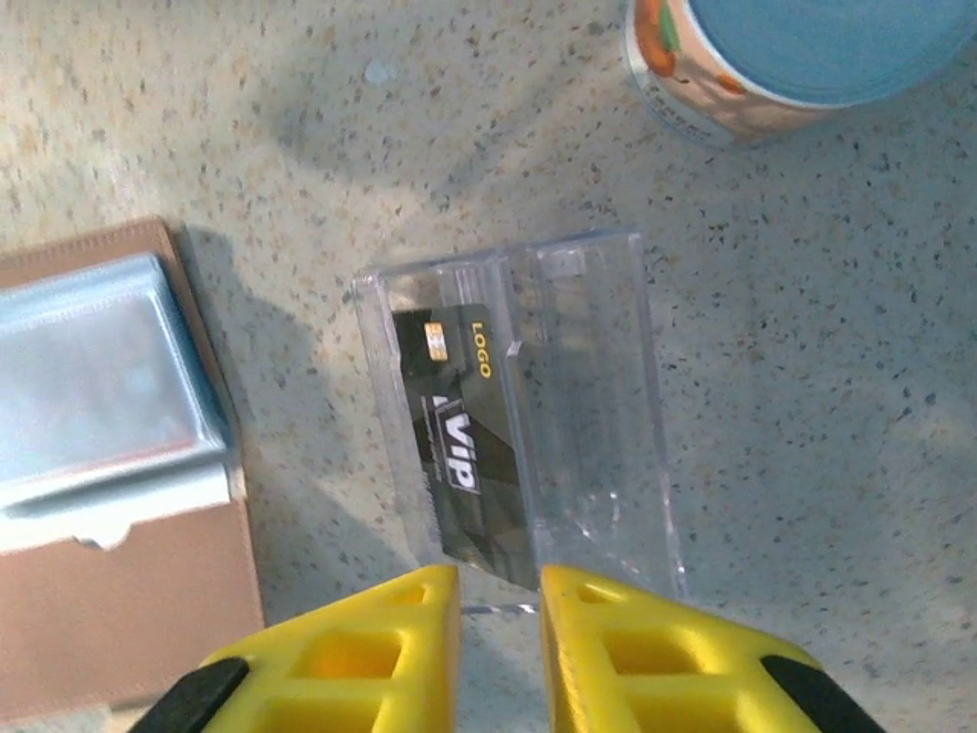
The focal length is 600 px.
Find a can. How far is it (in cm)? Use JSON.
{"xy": [764, 61], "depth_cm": 13.3}
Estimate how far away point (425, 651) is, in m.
0.07
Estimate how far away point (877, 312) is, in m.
0.20
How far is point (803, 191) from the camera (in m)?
0.20
